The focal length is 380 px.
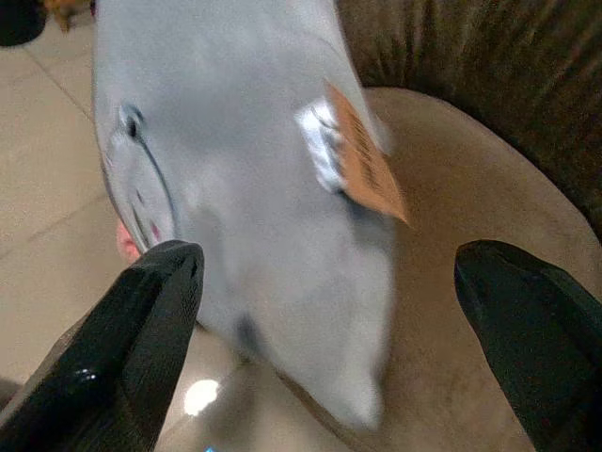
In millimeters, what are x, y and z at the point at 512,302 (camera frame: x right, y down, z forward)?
(45, 18, 79)

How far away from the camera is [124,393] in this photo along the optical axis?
62mm

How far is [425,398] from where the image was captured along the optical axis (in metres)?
0.410

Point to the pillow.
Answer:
(235, 188)

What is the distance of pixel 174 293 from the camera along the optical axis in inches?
3.24

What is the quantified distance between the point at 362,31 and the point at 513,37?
22.3cm

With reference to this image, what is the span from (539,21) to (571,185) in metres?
0.246

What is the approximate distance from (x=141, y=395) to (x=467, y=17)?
2.205 feet

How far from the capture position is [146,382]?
6.9 centimetres

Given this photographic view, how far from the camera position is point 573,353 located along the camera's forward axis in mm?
64

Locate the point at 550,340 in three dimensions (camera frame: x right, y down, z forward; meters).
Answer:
(0.046, 0.022, 0.069)

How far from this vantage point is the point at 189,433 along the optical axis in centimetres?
71.8

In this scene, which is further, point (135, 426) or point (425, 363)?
point (425, 363)

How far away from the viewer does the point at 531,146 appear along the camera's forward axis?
60.8 centimetres

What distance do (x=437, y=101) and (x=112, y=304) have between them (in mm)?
701

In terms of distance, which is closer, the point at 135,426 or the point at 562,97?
the point at 135,426

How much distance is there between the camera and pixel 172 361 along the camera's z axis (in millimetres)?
84

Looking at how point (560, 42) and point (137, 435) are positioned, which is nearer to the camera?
point (137, 435)
